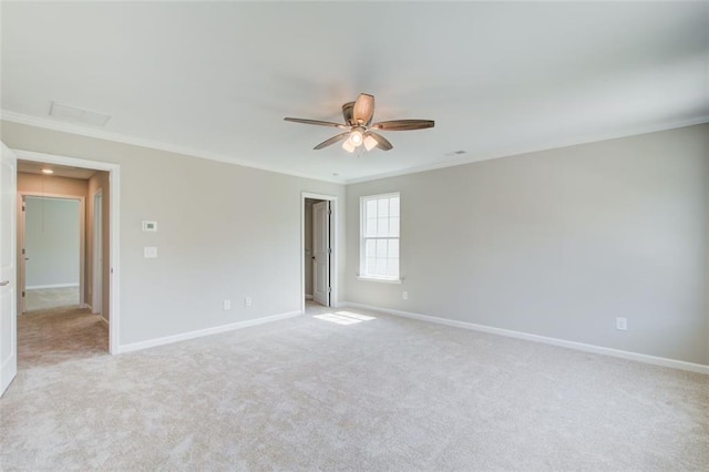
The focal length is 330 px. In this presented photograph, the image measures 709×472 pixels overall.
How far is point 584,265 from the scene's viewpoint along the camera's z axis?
3.82 metres

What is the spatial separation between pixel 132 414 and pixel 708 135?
18.4 ft

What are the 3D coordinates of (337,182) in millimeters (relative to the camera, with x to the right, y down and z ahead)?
(-332, -1039, 6336)

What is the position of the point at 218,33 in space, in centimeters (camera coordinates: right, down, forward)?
(-79, -118, 191)

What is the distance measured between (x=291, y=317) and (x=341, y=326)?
101 centimetres

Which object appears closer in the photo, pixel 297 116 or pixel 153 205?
pixel 297 116

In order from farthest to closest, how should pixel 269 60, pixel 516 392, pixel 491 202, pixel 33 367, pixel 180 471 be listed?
pixel 491 202 → pixel 33 367 → pixel 516 392 → pixel 269 60 → pixel 180 471

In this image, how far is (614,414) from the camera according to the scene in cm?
242

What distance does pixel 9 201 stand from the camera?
2.96m

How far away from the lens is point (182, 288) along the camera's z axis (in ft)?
13.9

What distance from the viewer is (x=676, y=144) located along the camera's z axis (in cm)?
332

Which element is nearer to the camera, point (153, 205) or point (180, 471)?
point (180, 471)

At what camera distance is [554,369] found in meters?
3.26

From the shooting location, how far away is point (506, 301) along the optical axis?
4410mm

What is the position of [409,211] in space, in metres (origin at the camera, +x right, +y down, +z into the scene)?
(0.92, -0.42, 5.47)

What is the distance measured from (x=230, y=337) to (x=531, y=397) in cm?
350

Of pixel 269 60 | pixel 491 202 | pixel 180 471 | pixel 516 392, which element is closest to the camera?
pixel 180 471

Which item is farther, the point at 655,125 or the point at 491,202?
the point at 491,202

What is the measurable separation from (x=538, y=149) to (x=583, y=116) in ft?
3.06

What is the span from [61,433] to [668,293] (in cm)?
532

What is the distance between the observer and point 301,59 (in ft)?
7.12

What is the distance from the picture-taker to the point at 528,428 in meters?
2.24

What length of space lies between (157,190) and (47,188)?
3.47 meters
